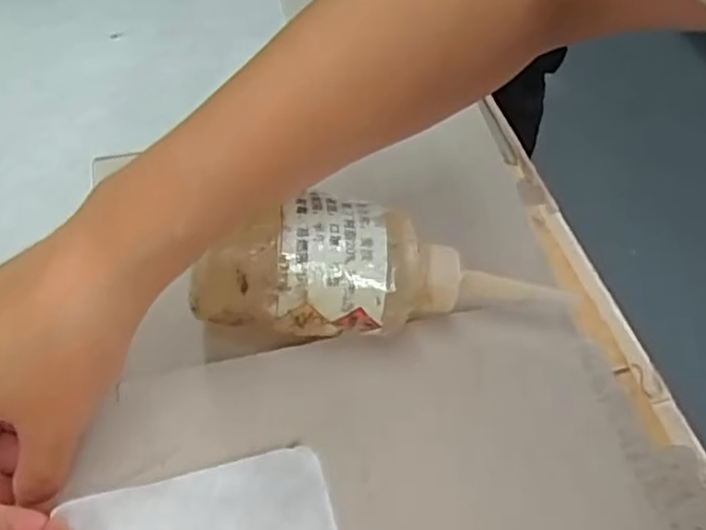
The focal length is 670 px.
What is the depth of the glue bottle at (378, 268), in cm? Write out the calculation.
Opposite edges: (201, 322), (559, 291)
True size ≈ 16.0 cm
Size in the image = √((559 − 201)² + (322 − 291)²) = 359 px
Distance from the camera = focal length × true size / size in the image = 670 × 16.0 / 359 = 29.9 cm
